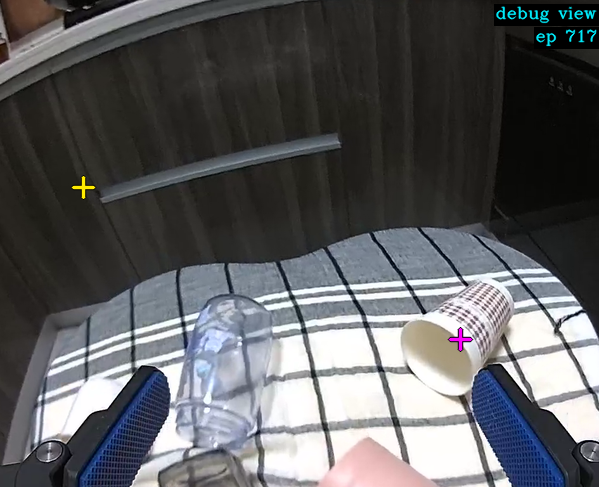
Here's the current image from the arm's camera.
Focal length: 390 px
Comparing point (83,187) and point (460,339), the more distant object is point (83,187).
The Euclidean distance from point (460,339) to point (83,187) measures 89.1 cm.
